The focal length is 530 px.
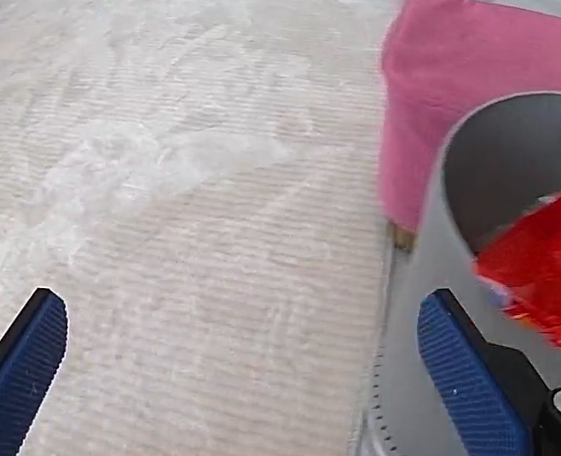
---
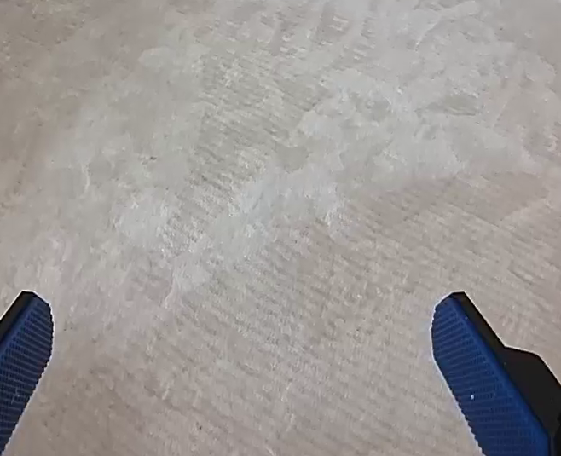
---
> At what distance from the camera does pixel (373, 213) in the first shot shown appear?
around 64.6 centimeters
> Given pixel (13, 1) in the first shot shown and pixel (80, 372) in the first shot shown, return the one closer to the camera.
pixel (80, 372) in the first shot shown
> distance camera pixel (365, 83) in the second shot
around 80.9 centimeters
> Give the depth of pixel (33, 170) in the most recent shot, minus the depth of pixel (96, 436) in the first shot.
24.9 centimeters
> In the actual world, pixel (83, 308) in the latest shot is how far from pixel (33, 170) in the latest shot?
around 25.0 centimeters
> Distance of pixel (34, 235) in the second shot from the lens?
around 64.5 centimeters
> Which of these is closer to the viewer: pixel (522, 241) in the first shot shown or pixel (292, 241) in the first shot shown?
pixel (522, 241) in the first shot shown
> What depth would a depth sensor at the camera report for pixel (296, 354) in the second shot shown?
around 56.6 centimeters
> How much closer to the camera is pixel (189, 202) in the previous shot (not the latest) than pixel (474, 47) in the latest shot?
19.4 centimeters
